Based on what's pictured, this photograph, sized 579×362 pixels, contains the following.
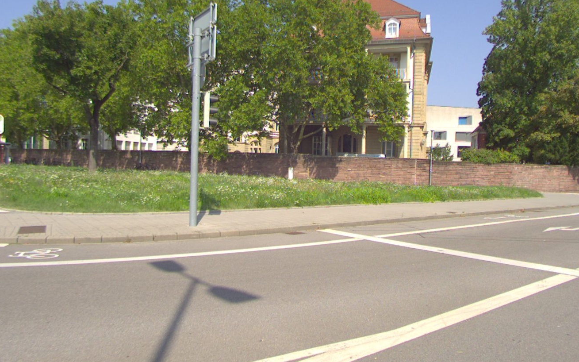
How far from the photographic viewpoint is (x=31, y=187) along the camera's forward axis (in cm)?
1364

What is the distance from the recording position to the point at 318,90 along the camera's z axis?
113ft

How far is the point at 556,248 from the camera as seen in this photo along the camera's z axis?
31.4 ft

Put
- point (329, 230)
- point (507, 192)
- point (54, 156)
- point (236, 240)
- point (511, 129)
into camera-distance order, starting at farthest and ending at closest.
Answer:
1. point (511, 129)
2. point (54, 156)
3. point (507, 192)
4. point (329, 230)
5. point (236, 240)

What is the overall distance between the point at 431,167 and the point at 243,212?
27.4 m

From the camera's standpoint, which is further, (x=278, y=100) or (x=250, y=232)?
(x=278, y=100)

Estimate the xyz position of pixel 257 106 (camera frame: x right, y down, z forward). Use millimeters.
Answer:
(-2577, -5731, 34935)

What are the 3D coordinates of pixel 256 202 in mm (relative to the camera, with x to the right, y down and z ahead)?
(-1106, 686, 14471)

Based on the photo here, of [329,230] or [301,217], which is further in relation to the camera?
[301,217]

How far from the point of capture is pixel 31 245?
799 cm

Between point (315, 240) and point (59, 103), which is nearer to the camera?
point (315, 240)

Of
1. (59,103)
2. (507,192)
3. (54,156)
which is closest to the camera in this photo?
(507,192)

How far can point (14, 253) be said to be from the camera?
7.26 meters

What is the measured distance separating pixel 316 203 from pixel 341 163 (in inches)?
905

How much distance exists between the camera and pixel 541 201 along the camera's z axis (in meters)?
23.9

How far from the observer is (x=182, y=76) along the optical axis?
4440 cm

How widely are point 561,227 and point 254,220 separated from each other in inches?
363

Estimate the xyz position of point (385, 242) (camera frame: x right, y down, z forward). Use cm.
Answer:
(206, 128, 963)

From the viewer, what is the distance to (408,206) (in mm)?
17530

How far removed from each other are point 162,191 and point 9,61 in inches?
1793

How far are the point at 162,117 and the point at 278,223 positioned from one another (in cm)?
3517

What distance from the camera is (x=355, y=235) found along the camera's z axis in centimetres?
1068

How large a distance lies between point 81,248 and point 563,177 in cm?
4149
